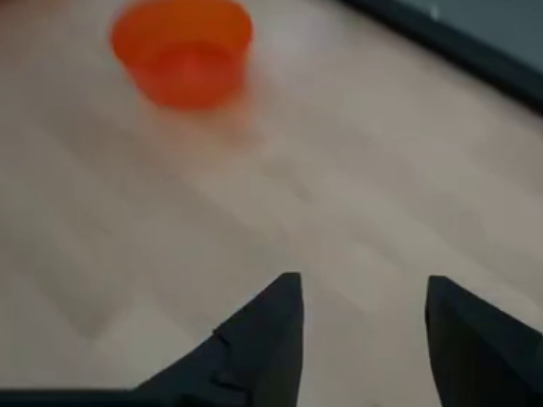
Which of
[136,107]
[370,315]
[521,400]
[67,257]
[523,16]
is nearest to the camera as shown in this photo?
[521,400]

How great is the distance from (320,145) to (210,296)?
6.20 inches

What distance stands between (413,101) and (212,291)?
0.25 metres

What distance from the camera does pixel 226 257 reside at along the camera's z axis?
350mm

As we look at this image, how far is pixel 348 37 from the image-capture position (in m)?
0.47

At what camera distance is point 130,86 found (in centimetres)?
43.9

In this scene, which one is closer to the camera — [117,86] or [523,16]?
[117,86]

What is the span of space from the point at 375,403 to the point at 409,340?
0.158ft

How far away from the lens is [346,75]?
44.7cm

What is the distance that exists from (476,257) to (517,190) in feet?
0.26

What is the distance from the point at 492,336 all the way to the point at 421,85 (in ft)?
1.34

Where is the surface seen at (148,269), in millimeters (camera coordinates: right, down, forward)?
(-86, 47, 346)

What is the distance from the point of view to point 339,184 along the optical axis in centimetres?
38.2

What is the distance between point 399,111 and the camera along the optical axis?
0.42 metres

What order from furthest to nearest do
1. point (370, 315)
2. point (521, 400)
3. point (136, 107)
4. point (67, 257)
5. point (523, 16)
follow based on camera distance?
1. point (523, 16)
2. point (136, 107)
3. point (67, 257)
4. point (370, 315)
5. point (521, 400)

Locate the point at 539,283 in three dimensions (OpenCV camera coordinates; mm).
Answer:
(199, 60, 334)

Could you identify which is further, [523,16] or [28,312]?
[523,16]

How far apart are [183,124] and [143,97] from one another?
4.9 centimetres

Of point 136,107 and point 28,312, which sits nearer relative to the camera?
point 28,312

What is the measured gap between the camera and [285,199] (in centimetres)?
37.5

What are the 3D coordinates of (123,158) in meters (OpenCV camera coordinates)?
(-0.118, -0.036, 0.398)

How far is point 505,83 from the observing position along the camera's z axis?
0.43m

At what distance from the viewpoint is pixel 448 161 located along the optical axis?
394 millimetres
